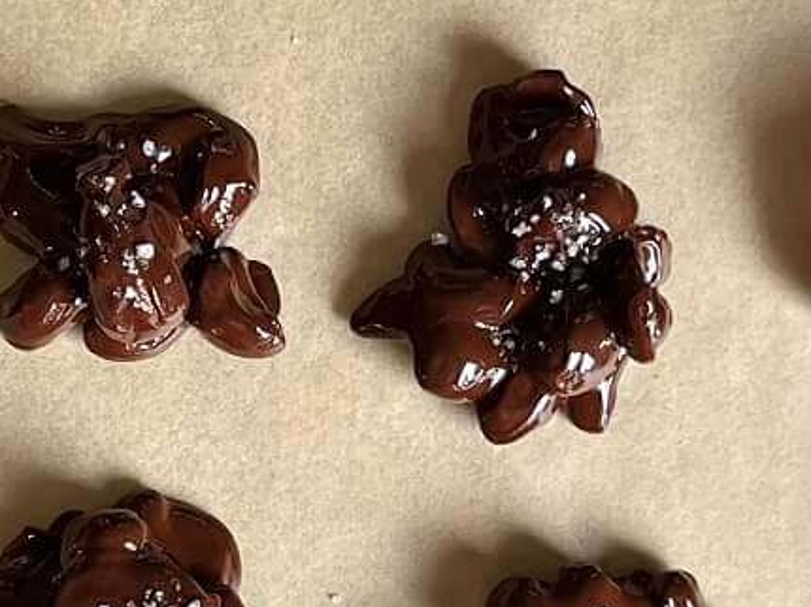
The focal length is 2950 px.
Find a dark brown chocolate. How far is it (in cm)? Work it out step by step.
Pixel: (532, 270)
Endpoints: (510, 438), (555, 72)
Size in the image = sqrt((555 - 510)**2 + (438 - 72)**2) = 369 px
Physical size ~ 5.7 cm
Depth = focal length * physical size / size in the image = 2950 * 5.7 / 369 = 45.6 cm
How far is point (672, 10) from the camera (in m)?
0.466
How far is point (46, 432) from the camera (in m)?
0.463
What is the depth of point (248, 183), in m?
0.457
